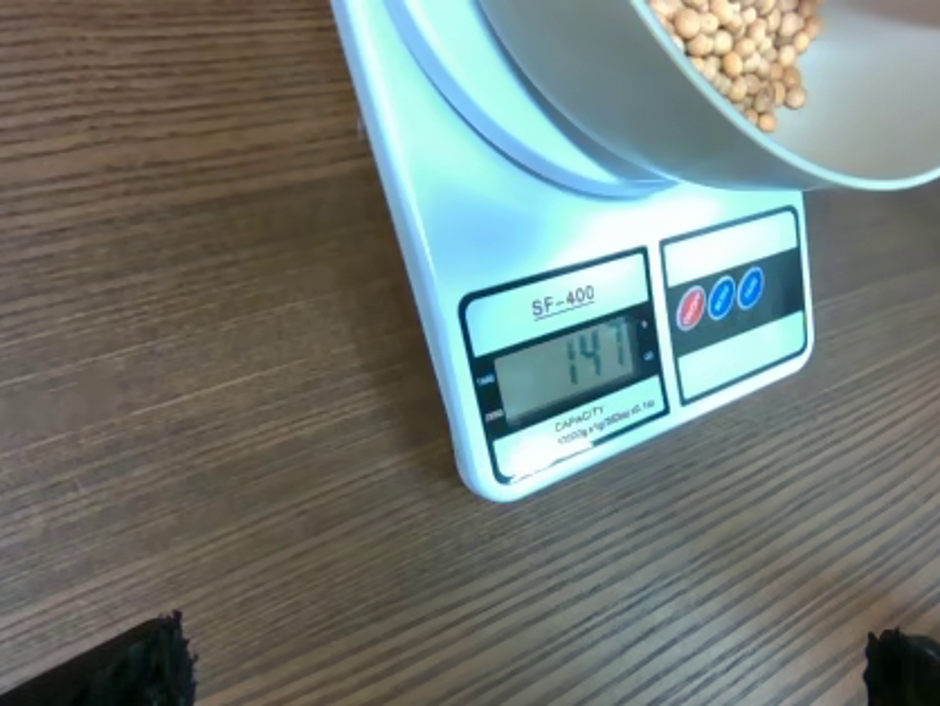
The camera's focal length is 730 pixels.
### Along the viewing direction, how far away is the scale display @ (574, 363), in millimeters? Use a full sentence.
The scale display @ (574, 363) sits 215 millimeters from the camera.

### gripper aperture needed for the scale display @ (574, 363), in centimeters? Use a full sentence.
In reality, the scale display @ (574, 363) is 1.9 centimeters wide.

